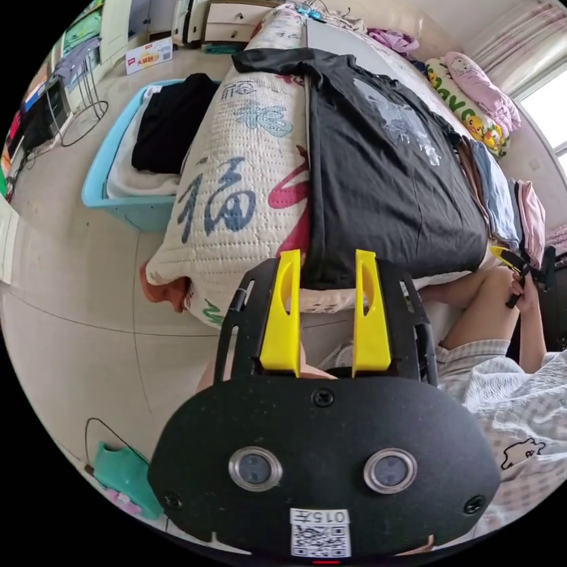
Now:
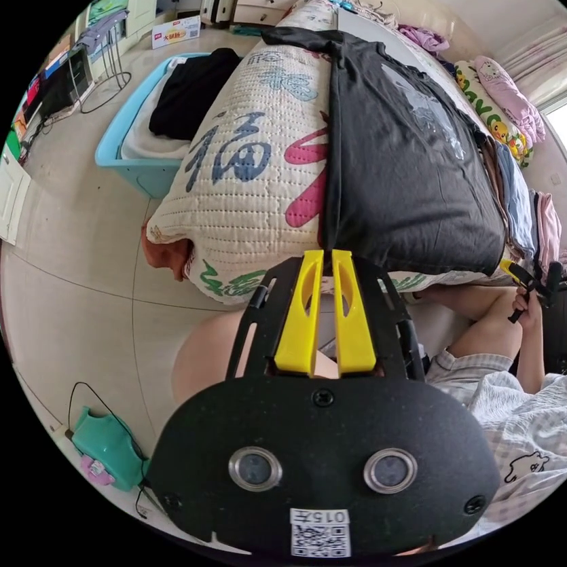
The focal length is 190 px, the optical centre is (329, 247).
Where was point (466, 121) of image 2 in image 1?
[440, 123]
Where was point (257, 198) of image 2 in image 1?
[248, 246]
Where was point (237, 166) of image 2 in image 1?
[226, 217]
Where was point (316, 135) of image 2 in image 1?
[295, 174]
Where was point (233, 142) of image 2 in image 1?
[219, 193]
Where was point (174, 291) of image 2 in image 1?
[175, 323]
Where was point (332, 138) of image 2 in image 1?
[310, 176]
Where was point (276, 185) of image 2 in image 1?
[264, 232]
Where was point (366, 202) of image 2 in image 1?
[347, 233]
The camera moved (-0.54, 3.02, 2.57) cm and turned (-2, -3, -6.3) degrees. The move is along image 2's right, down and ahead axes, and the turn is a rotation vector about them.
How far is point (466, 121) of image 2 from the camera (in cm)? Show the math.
Match in image 1: (440, 123)
Lens distortion: too large to triangulate
Depth: about 53.8 cm
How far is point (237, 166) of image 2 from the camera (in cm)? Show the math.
Match in image 1: (226, 217)
Lens distortion: too large to triangulate
Depth: about 17.1 cm
